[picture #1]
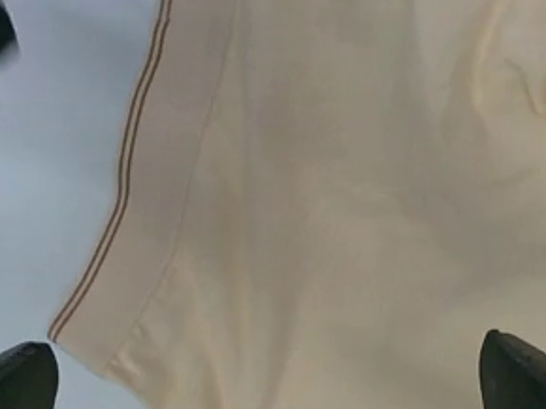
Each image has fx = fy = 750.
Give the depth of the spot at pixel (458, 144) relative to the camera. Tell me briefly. Looks like 250 mm.
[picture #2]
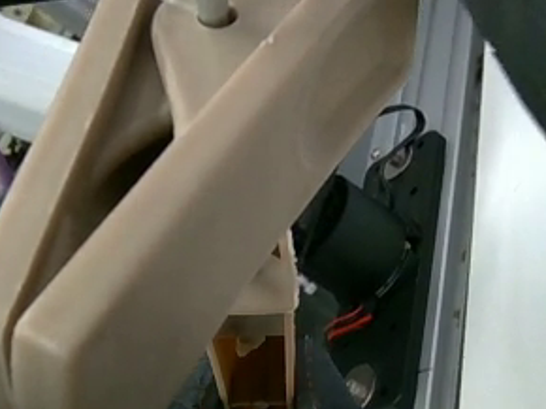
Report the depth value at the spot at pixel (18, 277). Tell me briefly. Close to 55 mm.
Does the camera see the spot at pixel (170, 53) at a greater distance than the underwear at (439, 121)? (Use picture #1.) Yep
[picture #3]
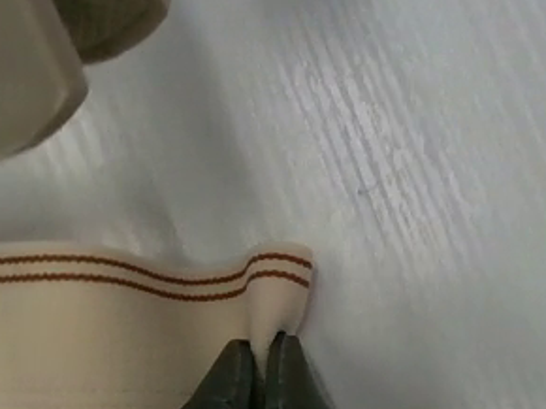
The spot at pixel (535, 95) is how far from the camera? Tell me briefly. The camera is 152 mm from the spot at pixel (535, 95).
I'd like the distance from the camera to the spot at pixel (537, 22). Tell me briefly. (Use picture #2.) Looks like 69 mm.
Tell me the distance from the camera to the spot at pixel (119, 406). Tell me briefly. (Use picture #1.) It's 328 mm away.
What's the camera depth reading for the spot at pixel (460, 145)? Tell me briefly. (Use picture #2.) About 468 mm from the camera.
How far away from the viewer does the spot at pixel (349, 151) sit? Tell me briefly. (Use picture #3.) The depth is 158 mm.
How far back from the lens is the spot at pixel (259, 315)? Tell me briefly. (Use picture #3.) Approximately 150 mm.
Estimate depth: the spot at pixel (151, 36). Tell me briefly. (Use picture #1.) I'd say 301 mm.
